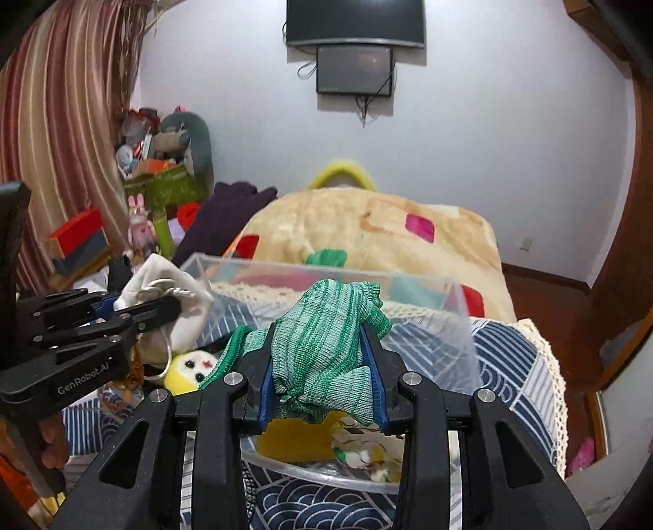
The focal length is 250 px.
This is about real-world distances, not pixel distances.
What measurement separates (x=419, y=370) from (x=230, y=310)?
20.5 cm

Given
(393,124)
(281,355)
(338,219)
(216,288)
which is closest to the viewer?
(281,355)

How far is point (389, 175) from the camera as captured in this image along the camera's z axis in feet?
4.308

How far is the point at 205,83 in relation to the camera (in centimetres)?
118.6

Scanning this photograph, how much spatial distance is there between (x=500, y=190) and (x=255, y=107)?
1.524 metres

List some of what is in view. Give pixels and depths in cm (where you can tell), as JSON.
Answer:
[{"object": "clear plastic bin", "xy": [457, 310]}, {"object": "green knit cloth", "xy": [323, 334], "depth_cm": 10.1}]

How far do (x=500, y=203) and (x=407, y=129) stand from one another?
0.704 metres

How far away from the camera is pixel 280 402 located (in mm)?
89

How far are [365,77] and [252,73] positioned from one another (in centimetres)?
67.5

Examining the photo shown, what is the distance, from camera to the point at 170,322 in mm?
152

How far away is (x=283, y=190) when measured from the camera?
5.054 ft

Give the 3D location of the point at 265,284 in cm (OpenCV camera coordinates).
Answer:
(-5.0, 1.3, 23.4)

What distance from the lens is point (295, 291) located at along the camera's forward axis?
0.230 m

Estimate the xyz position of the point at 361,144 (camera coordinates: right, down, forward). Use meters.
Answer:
(0.234, -0.691, 1.254)

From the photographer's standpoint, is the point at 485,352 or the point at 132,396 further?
the point at 485,352

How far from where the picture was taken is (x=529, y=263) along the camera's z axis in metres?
1.306

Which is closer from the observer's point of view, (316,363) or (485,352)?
(316,363)

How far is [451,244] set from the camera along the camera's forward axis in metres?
0.592
